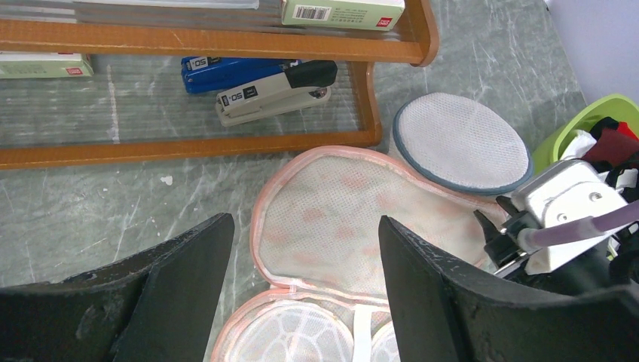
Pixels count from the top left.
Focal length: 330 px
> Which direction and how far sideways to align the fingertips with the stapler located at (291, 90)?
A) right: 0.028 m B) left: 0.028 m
B)
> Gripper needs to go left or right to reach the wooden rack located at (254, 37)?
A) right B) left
B)
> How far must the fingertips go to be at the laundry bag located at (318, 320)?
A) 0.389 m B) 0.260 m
B)
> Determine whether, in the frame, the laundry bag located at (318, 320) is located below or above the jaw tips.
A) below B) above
A)
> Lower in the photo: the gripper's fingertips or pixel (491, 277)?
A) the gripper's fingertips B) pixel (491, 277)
B)
